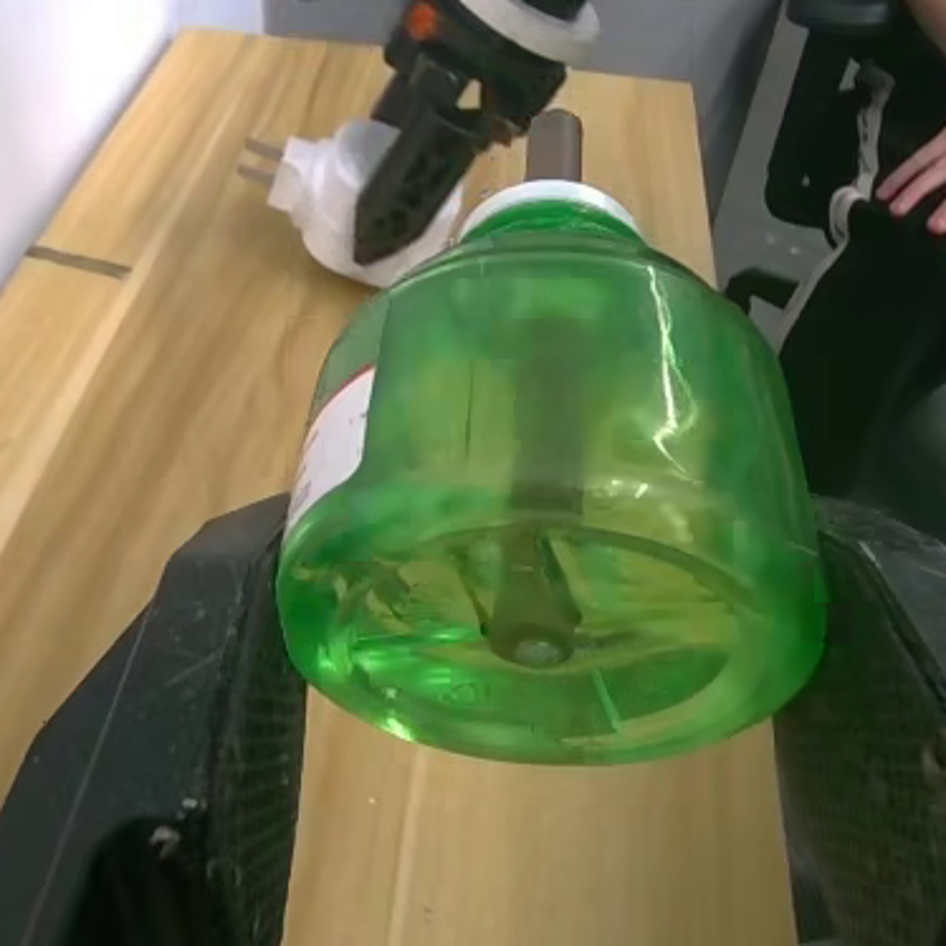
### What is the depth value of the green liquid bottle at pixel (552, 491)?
Roughly 6.7 centimetres from the viewpoint.

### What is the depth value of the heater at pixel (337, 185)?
Roughly 35.6 centimetres from the viewpoint.

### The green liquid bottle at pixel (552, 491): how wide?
It measures about 4.1 centimetres.

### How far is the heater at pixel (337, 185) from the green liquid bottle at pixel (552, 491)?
Looks like 30.7 centimetres.

